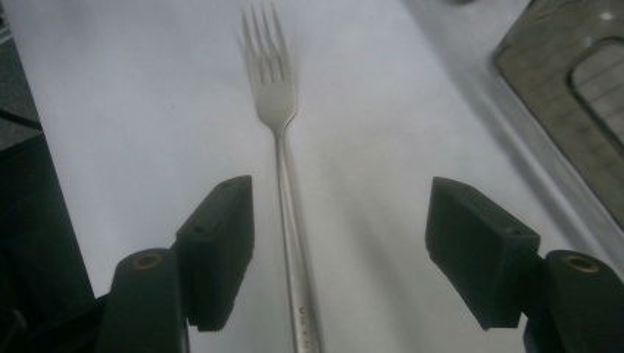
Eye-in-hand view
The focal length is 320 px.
- lens-to-fork at (281, 150) distance: 0.17 meters
- pixel (514, 56) depth from viewpoint: 0.16 meters
- spatial distance the fork at (281, 150) to pixel (524, 28): 0.13 meters
- closest to lens, pixel (449, 174) or pixel (21, 277): Pixel (449, 174)
- distant one of pixel (440, 103), pixel (504, 334): Pixel (440, 103)
- which farther pixel (524, 28) or pixel (81, 240): Pixel (81, 240)
- pixel (440, 103) ↔ pixel (504, 334) distance: 0.12 meters
